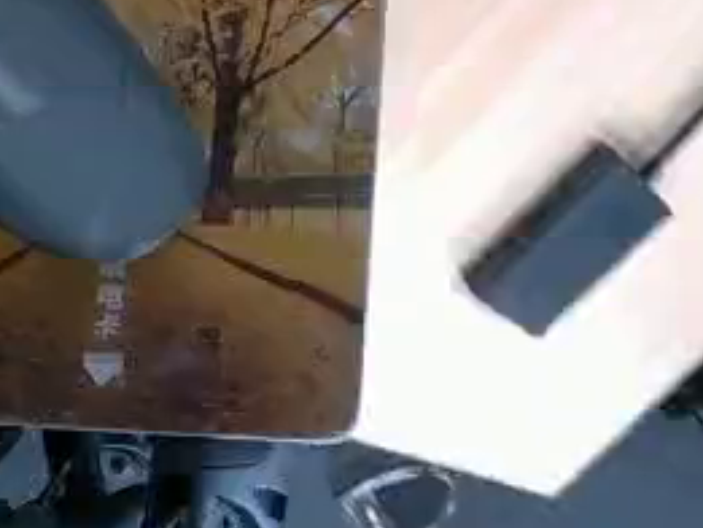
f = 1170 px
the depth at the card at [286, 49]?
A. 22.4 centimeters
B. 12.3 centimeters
B.

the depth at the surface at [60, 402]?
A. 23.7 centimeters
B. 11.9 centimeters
B.

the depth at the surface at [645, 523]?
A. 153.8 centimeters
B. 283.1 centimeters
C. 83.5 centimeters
B.

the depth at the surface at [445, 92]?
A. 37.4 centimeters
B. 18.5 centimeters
A.

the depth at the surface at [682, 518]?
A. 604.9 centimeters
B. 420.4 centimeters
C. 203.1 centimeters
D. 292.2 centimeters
D.

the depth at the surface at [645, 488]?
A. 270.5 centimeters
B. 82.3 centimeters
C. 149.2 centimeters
A.

